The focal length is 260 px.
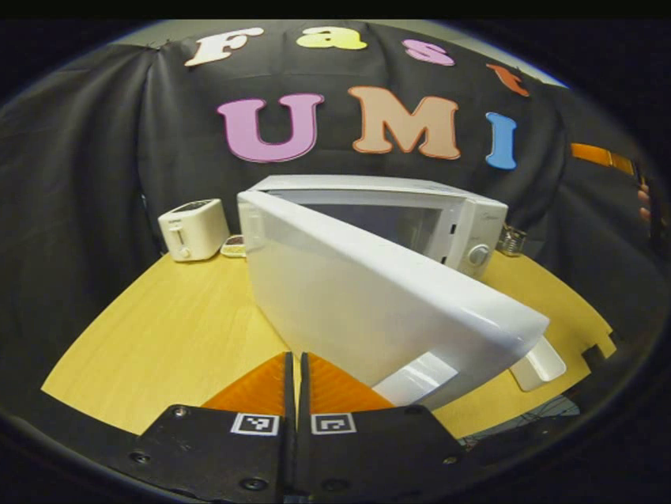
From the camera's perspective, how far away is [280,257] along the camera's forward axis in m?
0.246

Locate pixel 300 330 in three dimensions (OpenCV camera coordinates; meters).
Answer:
(-0.036, 0.097, 0.261)

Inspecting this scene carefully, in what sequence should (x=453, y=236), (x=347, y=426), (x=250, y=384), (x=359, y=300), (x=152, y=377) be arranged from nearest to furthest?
1. (x=347, y=426)
2. (x=250, y=384)
3. (x=359, y=300)
4. (x=152, y=377)
5. (x=453, y=236)

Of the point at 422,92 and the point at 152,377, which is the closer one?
the point at 152,377

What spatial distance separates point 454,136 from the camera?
0.662 meters

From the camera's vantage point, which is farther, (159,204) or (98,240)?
(159,204)

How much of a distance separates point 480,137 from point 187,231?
0.931 metres

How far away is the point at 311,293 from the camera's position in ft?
0.707

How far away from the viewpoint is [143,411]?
17.5cm

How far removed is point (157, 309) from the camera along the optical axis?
0.373m

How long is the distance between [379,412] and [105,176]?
0.827 metres

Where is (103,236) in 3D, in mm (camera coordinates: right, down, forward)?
(-644, -64, 489)

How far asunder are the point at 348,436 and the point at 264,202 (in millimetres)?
247

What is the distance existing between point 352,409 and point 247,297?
15.70 inches

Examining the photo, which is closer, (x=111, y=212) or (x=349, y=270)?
(x=349, y=270)

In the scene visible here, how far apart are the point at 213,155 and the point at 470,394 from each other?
2.793 feet

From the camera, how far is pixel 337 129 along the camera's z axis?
0.642 meters

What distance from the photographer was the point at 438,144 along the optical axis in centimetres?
67.1

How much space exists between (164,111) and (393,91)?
27.08 inches

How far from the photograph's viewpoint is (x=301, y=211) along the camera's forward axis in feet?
0.732

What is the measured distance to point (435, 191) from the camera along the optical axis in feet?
1.235

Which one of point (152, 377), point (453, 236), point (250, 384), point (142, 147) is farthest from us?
point (142, 147)

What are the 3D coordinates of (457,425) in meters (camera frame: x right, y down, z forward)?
(0.152, 0.216, 0.199)
